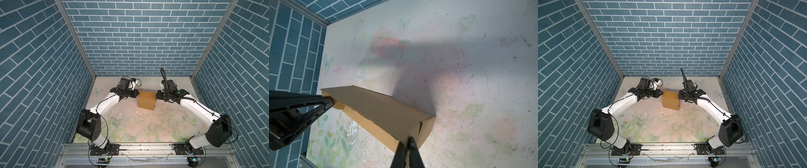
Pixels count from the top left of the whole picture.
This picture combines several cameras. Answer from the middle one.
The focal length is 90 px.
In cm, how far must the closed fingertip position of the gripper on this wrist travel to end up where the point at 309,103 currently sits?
15.1

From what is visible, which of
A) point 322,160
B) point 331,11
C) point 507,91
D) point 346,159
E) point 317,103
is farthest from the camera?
point 331,11

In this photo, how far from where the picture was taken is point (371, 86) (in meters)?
0.368

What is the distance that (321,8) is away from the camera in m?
0.501

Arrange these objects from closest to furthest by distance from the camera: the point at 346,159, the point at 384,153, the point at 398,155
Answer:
the point at 398,155
the point at 384,153
the point at 346,159

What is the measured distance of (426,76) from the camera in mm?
283

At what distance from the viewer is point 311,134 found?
0.509m

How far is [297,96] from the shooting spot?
0.134m

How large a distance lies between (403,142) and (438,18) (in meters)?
0.335

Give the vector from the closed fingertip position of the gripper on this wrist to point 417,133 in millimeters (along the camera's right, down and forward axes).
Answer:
(15, 3, 23)

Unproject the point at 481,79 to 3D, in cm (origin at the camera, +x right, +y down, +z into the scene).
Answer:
(18.4, -1.9, 22.7)

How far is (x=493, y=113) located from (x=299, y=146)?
0.887 m

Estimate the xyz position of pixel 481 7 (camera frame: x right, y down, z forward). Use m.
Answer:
(0.199, -0.194, 0.246)

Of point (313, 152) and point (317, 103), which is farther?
point (313, 152)

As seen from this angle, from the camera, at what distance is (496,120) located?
0.206 meters

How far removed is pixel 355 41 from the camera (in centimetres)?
44.3

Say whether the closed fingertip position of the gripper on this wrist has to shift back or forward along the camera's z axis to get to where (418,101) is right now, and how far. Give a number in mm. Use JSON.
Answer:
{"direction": "forward", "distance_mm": 189}

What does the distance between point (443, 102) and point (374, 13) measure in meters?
0.442

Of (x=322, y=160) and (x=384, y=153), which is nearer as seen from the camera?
(x=384, y=153)

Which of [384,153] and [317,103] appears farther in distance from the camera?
[384,153]

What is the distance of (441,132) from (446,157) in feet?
0.187

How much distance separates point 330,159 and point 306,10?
0.720 metres

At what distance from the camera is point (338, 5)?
47.7 cm

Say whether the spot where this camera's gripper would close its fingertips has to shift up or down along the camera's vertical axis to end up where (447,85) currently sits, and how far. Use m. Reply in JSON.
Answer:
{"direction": "up", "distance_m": 0.056}

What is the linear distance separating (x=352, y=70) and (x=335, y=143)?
31.2cm

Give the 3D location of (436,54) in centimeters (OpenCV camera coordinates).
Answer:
(9.3, -8.9, 27.9)

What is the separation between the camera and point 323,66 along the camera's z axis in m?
0.541
